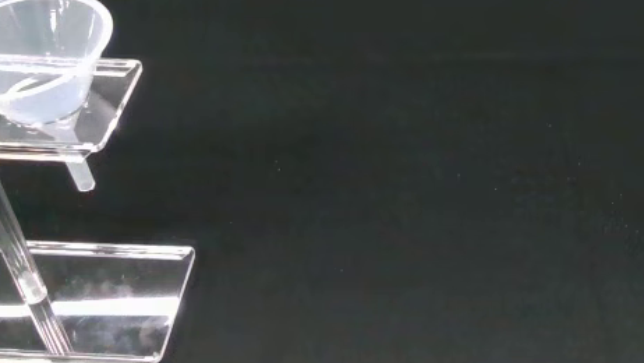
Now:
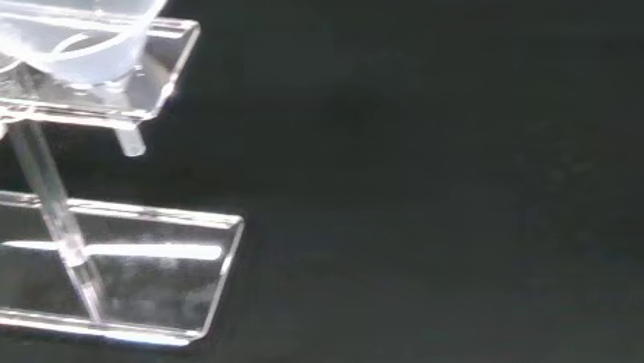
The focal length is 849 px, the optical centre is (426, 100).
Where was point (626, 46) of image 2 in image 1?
[556, 67]
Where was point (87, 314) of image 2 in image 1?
[47, 348]
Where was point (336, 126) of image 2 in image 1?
[284, 156]
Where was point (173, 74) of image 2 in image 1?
[119, 110]
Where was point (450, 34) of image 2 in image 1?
[391, 64]
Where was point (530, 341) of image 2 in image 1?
[471, 344]
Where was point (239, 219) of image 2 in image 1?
[190, 250]
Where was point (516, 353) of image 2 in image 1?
[459, 357]
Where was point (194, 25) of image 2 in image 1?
[137, 64]
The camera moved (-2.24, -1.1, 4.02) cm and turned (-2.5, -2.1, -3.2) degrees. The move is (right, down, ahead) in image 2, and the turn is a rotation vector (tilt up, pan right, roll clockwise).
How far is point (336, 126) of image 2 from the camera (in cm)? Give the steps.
Match in image 1: (284, 156)
Lens distortion: small
With the camera's turn undone = (284, 156) rotated by (2.5, 2.1, 3.2) degrees = (314, 112)
Disparity in x = 314 - 336 = -22 px
Pixels from centre = 314 - 426 = -112 px
Depth = (focal length · move right - pixels from centre · move ahead) / disparity = (849 · (-2.24) - (-112) · 4.02) / (-22) = (-1901.76 - (-450.24)) / (-22) = -1451.52 / (-22) = 66.0 cm
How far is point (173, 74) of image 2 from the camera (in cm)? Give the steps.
Match in image 1: (119, 110)
Lens distortion: small
With the camera's turn undone = (119, 110) rotated by (2.5, 2.1, 3.2) degrees = (154, 57)
Disparity in x = 154 - 173 = -19 px
Pixels from centre = 154 - 426 = -272 px
Depth = (focal length · move right - pixels from centre · move ahead) / disparity = (849 · (-2.24) - (-272) · 4.02) / (-19) = (-1901.76 - (-1093.44)) / (-19) = -808.32 / (-19) = 42.5 cm
